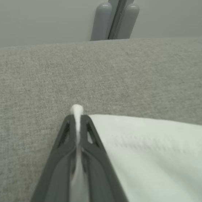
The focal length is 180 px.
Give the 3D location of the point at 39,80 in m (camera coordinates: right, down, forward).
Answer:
(-0.042, -0.014, 0.119)

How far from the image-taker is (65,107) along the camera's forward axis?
10.9cm

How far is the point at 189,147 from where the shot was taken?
112 millimetres

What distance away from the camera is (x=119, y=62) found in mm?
148

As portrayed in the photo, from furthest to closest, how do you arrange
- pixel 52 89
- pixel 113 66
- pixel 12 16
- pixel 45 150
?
1. pixel 12 16
2. pixel 113 66
3. pixel 52 89
4. pixel 45 150

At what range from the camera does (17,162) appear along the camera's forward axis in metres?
0.083

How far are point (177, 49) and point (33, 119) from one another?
0.493 ft

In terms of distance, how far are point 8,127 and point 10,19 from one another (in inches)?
12.53

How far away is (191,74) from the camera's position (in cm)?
15.5

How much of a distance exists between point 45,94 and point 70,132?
0.123ft

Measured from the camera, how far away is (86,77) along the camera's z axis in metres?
0.130

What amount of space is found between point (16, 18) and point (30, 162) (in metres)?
0.340

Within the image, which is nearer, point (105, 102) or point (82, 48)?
point (105, 102)

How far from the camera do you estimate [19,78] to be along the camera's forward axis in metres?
0.118

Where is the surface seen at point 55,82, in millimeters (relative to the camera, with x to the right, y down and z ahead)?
(-31, -13, 121)

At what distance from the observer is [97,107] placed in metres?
0.113

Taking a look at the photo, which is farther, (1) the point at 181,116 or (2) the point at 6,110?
(1) the point at 181,116

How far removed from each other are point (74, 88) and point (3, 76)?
50 millimetres

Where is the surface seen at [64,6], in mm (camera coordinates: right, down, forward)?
(-71, -183, 342)

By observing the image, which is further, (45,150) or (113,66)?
(113,66)

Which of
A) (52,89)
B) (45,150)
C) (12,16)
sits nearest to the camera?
(45,150)

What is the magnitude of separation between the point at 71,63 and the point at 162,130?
8.1 cm

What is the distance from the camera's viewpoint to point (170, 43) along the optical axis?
0.186 m
